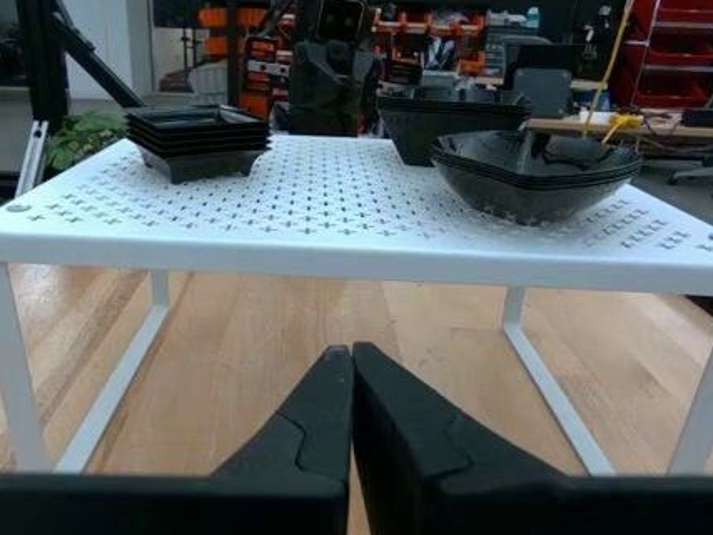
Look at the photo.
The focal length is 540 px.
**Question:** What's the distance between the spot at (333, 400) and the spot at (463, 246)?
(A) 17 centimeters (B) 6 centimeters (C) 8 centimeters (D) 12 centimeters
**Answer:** A

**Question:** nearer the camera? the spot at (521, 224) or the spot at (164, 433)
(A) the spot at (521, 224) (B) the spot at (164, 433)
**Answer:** A

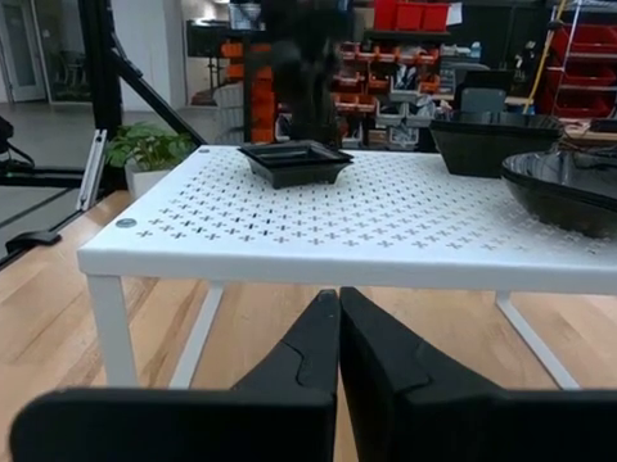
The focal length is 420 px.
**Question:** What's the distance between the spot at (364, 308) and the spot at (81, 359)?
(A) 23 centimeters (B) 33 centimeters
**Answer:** B

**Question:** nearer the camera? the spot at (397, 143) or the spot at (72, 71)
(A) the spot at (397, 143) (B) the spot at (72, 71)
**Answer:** A

